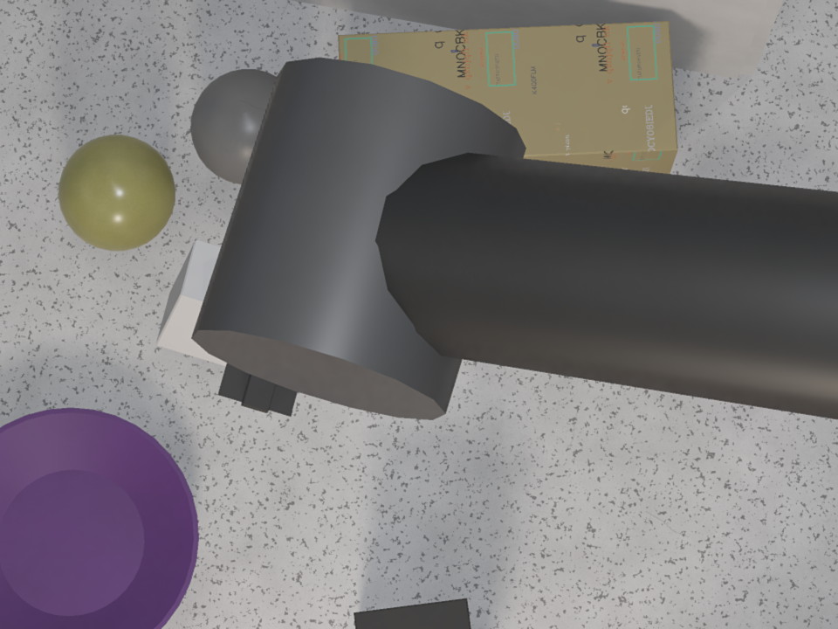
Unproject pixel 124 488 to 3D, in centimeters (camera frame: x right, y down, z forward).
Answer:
(-16.8, 9.9, 139.1)

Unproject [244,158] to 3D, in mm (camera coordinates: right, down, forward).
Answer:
(-98, -88, 1380)

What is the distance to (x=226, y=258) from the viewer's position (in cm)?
99.0

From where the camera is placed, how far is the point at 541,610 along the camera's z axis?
54.27 inches

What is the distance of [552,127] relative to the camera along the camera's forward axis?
1.337 meters

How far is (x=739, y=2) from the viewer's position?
1.324m

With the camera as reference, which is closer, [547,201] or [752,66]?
[547,201]

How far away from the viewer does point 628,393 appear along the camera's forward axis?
140.5cm

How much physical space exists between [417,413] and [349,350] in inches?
3.04

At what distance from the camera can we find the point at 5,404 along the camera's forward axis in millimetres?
1406

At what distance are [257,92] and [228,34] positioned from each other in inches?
3.47

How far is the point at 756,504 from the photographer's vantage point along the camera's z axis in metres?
1.391

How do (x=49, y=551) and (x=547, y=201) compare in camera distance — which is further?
(x=49, y=551)

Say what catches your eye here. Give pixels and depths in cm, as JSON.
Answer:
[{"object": "ball", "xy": [116, 192], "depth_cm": 136.5}]

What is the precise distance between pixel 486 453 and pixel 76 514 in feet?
0.774

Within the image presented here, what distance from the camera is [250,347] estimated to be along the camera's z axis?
0.988 meters

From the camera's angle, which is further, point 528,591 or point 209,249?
point 528,591

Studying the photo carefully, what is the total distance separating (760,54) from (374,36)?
9.01 inches
